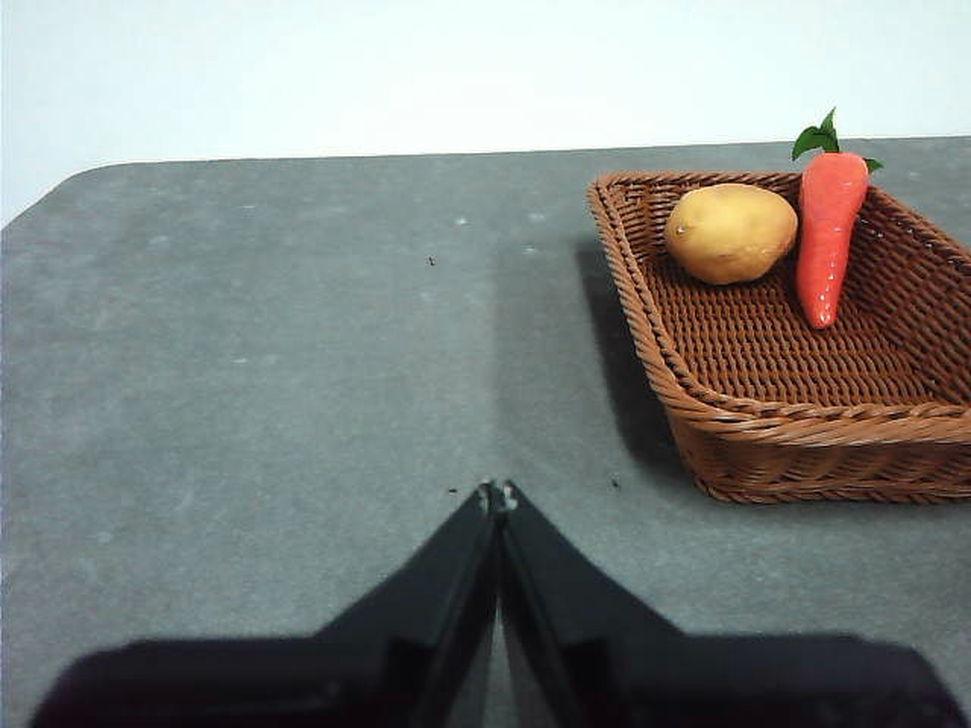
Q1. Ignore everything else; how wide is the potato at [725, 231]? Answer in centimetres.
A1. 8cm

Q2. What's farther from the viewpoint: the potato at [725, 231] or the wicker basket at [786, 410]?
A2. the potato

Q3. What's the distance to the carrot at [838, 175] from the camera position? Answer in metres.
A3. 0.44m

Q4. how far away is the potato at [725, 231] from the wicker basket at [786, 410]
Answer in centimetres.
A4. 19cm

